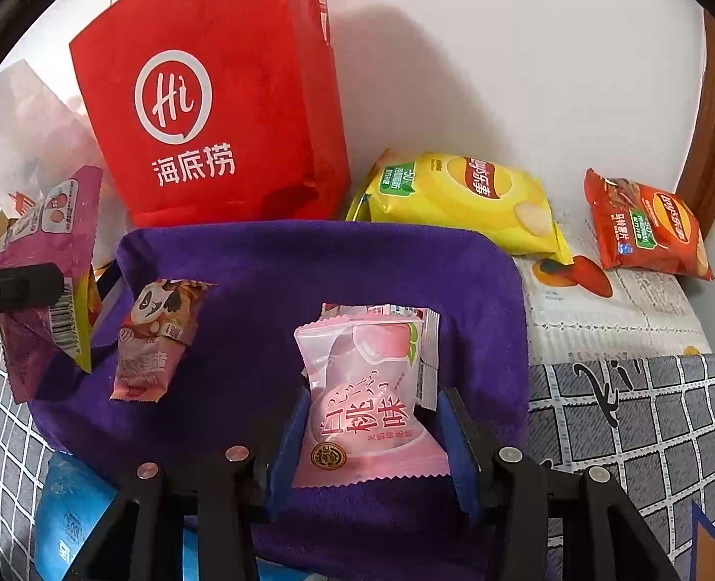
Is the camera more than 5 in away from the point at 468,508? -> no
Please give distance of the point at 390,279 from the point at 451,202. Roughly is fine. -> About 3 in apart.
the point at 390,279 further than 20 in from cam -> no
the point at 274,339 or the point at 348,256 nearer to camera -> Should be the point at 274,339.
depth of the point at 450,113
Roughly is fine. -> It's roughly 11 in from the lens.
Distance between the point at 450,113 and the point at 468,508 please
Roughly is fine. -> 13 in or so.
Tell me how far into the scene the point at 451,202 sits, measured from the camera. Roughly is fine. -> I'd estimate 9 in.
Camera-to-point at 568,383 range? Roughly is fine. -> Around 6 in.
